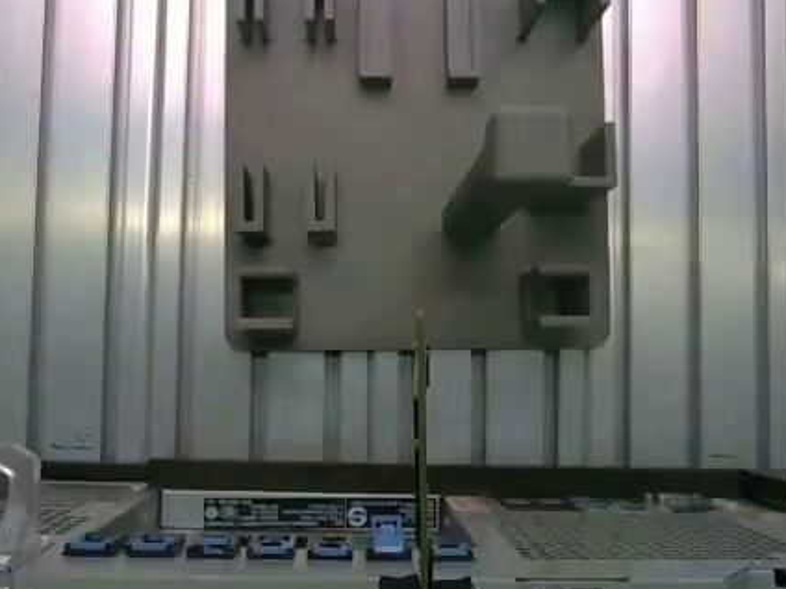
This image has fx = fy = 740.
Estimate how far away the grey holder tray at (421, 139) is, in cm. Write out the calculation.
Physical size ≈ 20.0 cm
Opposite edges: (227, 146), (612, 146)
Size in pixels = 612 − 227 = 385 px
Distance from the camera = focal length × physical size ÷ size in pixels = 740 × 20.0 ÷ 385 = 38.4 cm
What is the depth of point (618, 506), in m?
0.36
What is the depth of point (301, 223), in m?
0.39
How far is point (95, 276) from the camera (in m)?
0.40
